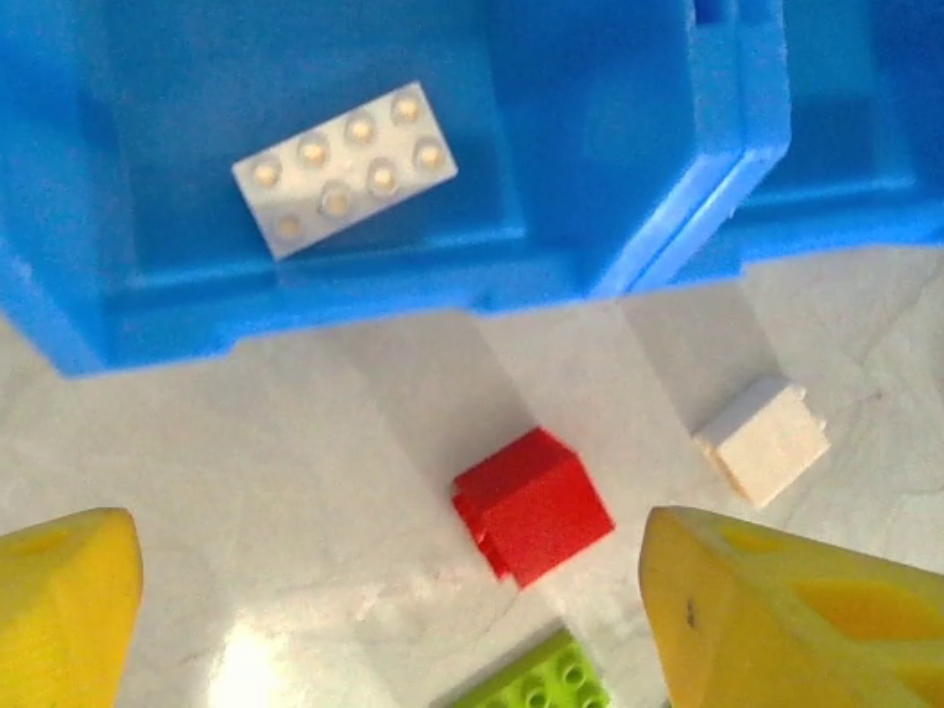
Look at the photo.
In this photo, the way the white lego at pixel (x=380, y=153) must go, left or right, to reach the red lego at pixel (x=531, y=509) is right.
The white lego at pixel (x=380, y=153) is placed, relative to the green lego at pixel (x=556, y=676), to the left in this shot.
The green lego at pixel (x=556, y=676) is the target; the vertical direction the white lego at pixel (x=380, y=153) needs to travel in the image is down.
